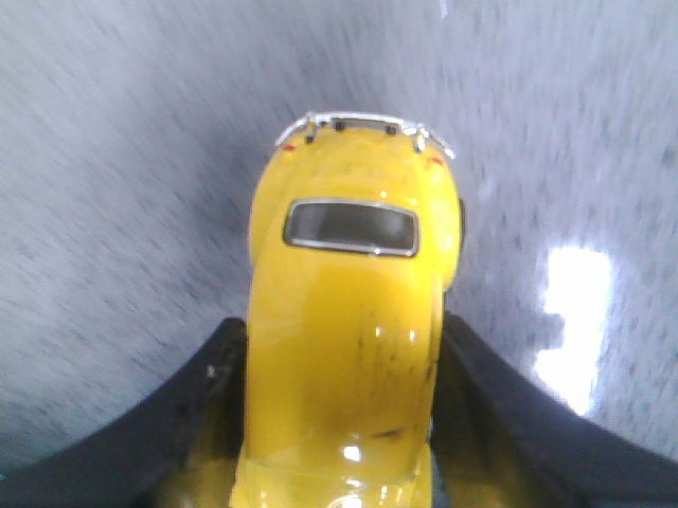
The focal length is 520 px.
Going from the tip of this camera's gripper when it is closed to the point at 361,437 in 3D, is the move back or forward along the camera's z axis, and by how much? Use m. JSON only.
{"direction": "back", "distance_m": 0.022}

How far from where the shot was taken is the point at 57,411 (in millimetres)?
200

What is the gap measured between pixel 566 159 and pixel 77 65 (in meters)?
0.18

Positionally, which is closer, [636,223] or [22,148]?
[636,223]

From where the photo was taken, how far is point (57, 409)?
0.20 metres

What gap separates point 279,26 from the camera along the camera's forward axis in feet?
0.60

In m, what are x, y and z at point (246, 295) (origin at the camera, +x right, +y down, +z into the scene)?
(-0.034, 0.023, 0.188)

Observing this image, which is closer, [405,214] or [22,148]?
[405,214]

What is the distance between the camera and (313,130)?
0.12m

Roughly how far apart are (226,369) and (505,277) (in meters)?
0.11

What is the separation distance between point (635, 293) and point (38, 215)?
8.33 inches

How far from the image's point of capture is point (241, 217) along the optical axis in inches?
7.37

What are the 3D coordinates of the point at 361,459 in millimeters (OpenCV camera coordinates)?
(4, 41, 95)

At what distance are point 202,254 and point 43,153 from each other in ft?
0.24

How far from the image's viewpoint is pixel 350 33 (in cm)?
17.9

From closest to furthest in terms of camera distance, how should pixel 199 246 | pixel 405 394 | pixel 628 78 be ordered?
1. pixel 405 394
2. pixel 628 78
3. pixel 199 246

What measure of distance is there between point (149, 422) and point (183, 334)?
0.410 feet

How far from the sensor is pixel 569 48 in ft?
0.55

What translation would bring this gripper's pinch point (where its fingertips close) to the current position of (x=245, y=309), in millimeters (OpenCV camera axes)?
(-33, -6, 70)

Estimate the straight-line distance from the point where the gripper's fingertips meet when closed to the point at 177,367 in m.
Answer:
0.10

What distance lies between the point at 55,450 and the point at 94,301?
0.196 ft

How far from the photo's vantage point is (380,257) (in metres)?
0.10

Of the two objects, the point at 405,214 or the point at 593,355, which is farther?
the point at 593,355

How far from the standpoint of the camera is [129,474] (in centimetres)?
5.7

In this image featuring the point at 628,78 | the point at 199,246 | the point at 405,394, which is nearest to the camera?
the point at 405,394

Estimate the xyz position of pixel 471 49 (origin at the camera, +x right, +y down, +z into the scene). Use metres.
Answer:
(0.043, -0.060, 0.173)

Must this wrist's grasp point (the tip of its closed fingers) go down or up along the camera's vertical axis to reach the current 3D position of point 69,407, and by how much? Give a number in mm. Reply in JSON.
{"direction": "down", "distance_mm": 33}
